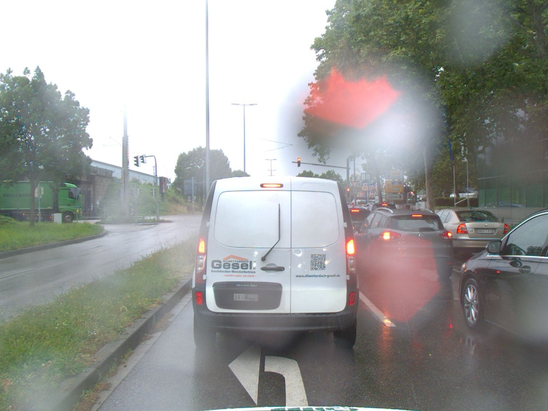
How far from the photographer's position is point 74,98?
31919mm

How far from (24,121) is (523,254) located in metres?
30.1

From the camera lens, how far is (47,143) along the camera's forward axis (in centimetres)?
3457

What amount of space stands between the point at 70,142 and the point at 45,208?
22.4 meters

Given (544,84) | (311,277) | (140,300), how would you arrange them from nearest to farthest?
(311,277)
(140,300)
(544,84)

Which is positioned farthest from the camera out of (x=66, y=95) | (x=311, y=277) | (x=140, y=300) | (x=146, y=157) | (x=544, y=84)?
(x=146, y=157)

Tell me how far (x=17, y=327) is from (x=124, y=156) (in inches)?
1894

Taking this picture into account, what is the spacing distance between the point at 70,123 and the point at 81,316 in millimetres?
27565

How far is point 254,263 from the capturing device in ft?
17.9

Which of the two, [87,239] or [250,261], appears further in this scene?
[87,239]

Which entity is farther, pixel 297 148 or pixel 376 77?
pixel 376 77

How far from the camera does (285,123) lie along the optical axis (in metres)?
5.52

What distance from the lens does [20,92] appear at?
30454 mm

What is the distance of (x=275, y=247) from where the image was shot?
5451 millimetres

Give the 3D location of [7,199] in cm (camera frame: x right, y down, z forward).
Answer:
(-2383, -48, 4990)

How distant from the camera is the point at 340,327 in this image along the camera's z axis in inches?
212

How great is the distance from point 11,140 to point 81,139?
11.7 ft

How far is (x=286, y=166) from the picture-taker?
5.52 meters

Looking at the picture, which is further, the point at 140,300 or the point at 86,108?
the point at 86,108

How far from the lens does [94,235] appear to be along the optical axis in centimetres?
3084

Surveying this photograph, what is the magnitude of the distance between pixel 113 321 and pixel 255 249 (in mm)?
1852

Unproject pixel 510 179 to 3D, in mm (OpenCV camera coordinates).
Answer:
(18502, -1941, 42843)

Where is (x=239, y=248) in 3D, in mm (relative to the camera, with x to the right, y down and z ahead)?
(-341, 409, 5474)
